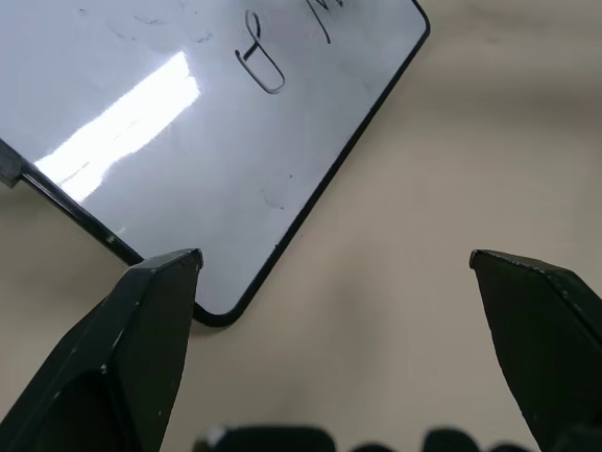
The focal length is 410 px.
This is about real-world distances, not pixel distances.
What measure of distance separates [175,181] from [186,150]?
0.015 metres

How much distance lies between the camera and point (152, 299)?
0.235ft

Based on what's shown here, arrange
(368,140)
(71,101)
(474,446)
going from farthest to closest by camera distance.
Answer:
(368,140) → (71,101) → (474,446)

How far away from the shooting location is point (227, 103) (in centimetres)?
20.2

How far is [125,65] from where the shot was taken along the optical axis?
0.579 feet

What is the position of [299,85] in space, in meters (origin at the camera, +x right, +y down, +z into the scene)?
(-0.001, -0.079, 0.231)

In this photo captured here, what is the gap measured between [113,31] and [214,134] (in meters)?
0.060

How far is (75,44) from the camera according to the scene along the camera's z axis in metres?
0.166

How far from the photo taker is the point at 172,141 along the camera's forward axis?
0.182m

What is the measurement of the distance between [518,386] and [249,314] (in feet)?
0.400

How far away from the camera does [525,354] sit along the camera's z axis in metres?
0.079

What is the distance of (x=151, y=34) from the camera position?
18.6 cm

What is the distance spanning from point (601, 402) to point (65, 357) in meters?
0.080

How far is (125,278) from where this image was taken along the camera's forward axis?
2.99 inches

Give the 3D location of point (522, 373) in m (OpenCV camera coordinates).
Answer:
(0.044, 0.029, 0.080)

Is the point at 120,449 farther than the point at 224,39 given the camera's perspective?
No

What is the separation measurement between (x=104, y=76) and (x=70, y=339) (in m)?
0.143

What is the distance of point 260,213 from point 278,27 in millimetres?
108

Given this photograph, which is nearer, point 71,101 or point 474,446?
point 474,446

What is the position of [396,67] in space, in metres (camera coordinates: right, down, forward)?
(0.067, -0.111, 0.286)

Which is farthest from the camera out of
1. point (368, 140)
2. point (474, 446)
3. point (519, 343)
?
point (368, 140)

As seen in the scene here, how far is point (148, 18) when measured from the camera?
186 mm

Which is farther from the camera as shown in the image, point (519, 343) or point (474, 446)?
point (519, 343)
